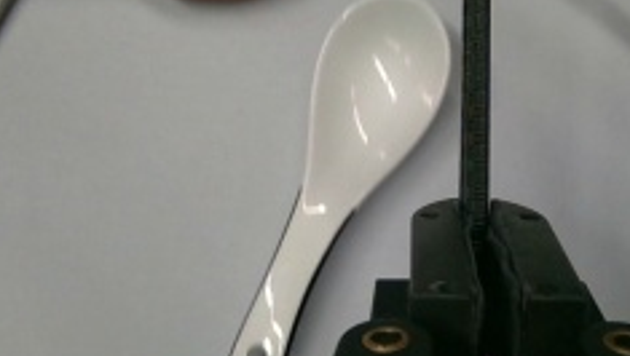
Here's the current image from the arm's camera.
Prompt: At which pixel can you see the white spoon, and how far away, in inches?
Response: (x=349, y=151), 7 in

Prompt: How far does the camera sit from point (x=197, y=298), in inches? Round it. Answer in a sentence.
Response: It's 7 in away.

Prompt: i need the depth for point (x=360, y=311)
I need it in inches. Round it. Tell me briefly.
Response: 7 in or so.

